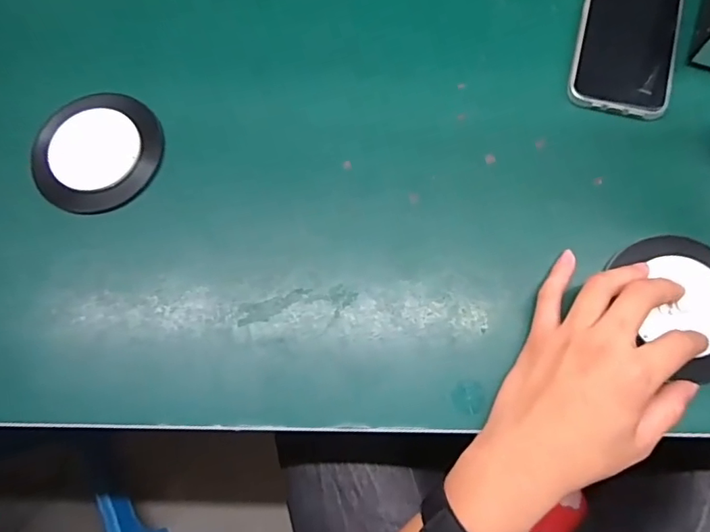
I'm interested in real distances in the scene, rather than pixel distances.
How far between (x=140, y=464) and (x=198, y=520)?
0.18 m

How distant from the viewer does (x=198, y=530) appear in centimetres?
106.2

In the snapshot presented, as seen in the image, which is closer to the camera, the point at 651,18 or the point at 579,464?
the point at 579,464

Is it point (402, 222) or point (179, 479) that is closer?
point (402, 222)

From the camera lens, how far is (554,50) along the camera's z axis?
39.8 cm

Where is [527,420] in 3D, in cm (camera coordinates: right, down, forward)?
(10.0, 9.0, 29.5)

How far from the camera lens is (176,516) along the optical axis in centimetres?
103.9

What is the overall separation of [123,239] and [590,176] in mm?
353

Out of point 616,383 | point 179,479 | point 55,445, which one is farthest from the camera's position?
point 179,479

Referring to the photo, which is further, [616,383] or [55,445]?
[55,445]

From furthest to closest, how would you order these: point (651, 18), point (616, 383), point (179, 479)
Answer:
point (179, 479), point (651, 18), point (616, 383)

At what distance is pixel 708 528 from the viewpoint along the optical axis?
43.6cm

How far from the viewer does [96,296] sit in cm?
38.3

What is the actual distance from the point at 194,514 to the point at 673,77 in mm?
1090

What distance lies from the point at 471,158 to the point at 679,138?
15.7 cm

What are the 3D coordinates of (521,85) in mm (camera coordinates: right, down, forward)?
(132, -143, 396)

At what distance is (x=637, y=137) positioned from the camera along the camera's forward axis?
37.6cm

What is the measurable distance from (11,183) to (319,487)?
0.36 m

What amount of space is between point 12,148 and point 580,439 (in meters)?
0.47

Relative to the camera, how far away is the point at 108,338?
1.220 ft

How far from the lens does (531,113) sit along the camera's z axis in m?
0.39

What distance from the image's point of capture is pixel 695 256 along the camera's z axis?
13.54 inches

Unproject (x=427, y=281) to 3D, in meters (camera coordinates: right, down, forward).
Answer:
(0.053, 0.011, 0.367)
